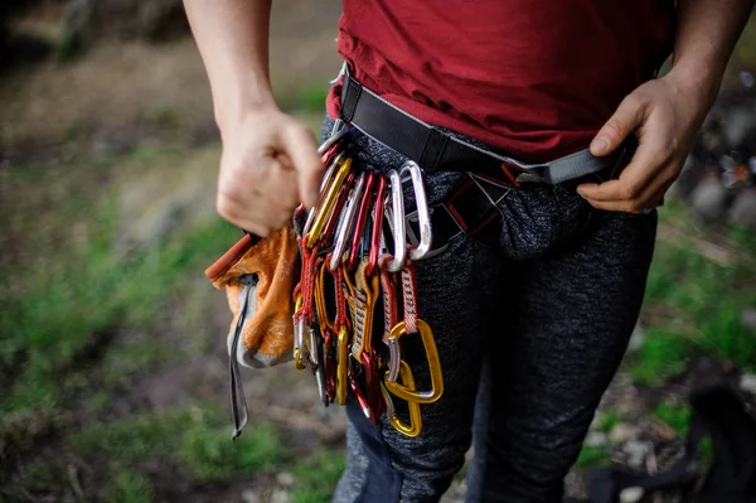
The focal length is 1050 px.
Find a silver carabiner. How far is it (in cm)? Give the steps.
Pixel: (397, 223)
Edges: (395, 169), (398, 270)
Size in pixels = √((398 − 395)² + (270 − 169)²) = 101 px
Physical size ≈ 9.8 cm
Depth = focal length × physical size ÷ size in pixels = 1050 × 9.8 ÷ 101 = 101.9 cm
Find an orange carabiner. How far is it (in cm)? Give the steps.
Pixel: (329, 199)
Edges: (309, 247), (347, 158)
Size in pixels = √((347 − 309)² + (247 − 158)²) = 97 px
Physical size ≈ 9.6 cm
Depth = focal length × physical size ÷ size in pixels = 1050 × 9.6 ÷ 97 = 103.9 cm
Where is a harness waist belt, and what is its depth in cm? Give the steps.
Pixel: (452, 148)
Edges: (339, 112), (614, 165)
Size in pixels = √((614 − 339)² + (165 − 112)²) = 280 px
Physical size ≈ 28.7 cm
Depth = focal length × physical size ÷ size in pixels = 1050 × 28.7 ÷ 280 = 107.6 cm
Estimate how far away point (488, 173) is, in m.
1.085
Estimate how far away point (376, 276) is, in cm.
103.6
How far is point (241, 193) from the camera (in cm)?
92.1
